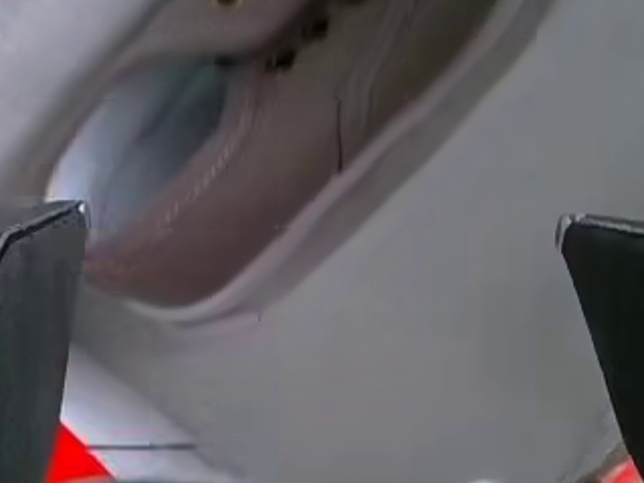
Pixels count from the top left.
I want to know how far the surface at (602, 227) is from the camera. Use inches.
3.7
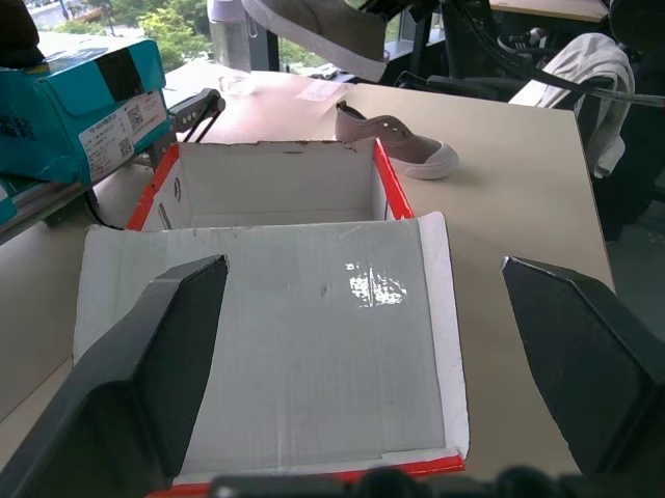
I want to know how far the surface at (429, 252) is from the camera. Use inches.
10.2
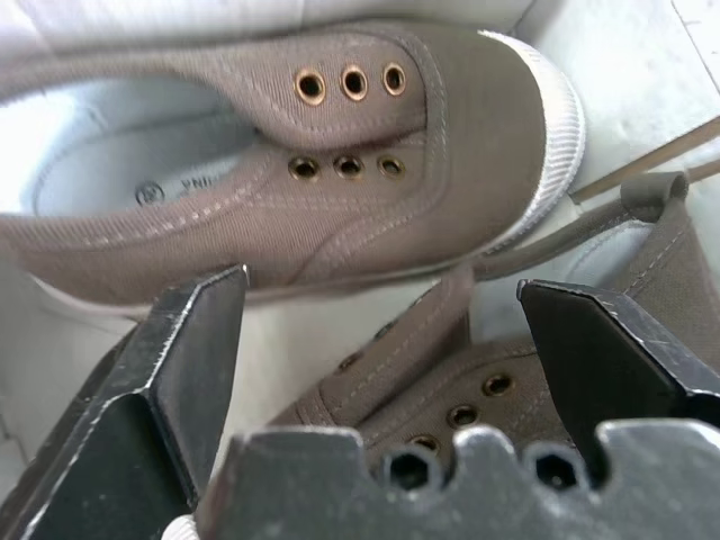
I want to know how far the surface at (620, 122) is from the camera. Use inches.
5.2
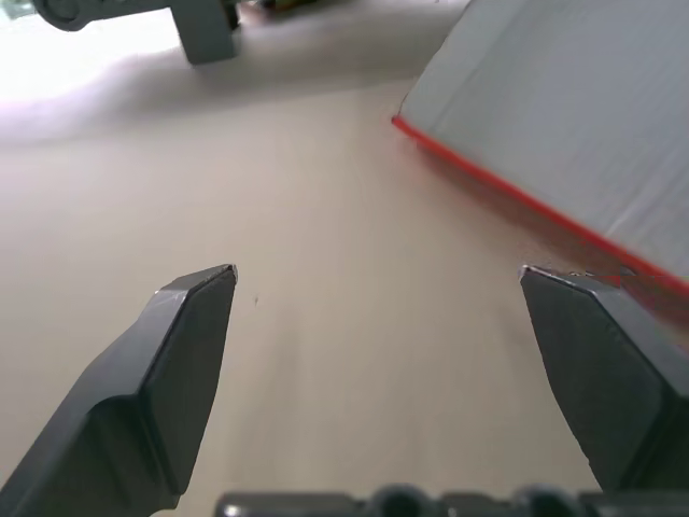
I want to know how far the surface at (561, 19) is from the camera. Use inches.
6.7
